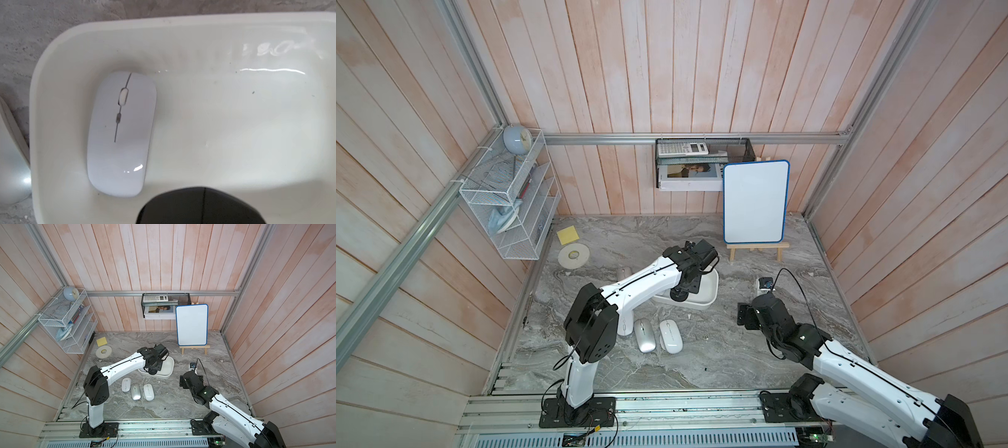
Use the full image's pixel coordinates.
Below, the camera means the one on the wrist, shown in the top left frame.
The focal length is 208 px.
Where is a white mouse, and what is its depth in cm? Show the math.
Position in the image: (121, 134)
Edge pixels: (110, 195), (129, 72)
Span in pixels = √((129 − 110)² + (195 − 72)²) = 124 px
Physical span ≈ 10.7 cm
Distance = focal length × physical span ÷ span in pixels = 208 × 10.7 ÷ 124 = 17.9 cm
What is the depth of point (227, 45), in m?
0.16
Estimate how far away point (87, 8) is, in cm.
20.5
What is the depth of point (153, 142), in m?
0.20
